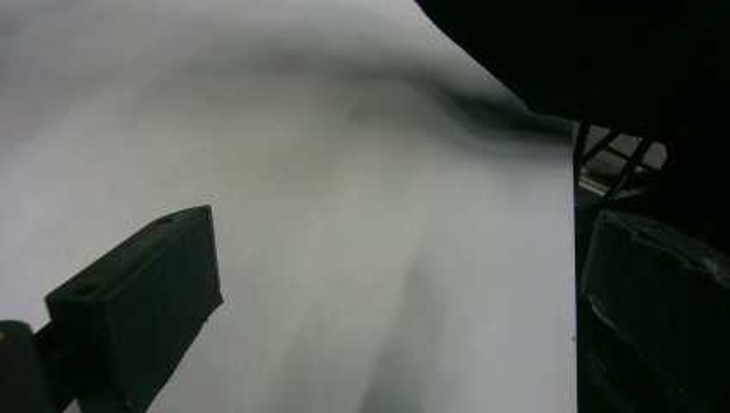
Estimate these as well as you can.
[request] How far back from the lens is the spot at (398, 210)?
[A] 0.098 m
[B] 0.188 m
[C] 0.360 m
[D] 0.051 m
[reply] B
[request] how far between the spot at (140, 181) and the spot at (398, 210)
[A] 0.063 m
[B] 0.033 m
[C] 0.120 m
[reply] C
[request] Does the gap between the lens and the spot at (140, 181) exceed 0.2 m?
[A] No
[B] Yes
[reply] A
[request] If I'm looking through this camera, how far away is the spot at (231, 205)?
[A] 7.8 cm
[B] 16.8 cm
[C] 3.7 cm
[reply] B
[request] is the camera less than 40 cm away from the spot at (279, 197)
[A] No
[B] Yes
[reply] B
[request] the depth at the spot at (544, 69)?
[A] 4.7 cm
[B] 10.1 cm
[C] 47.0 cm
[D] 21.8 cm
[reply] D
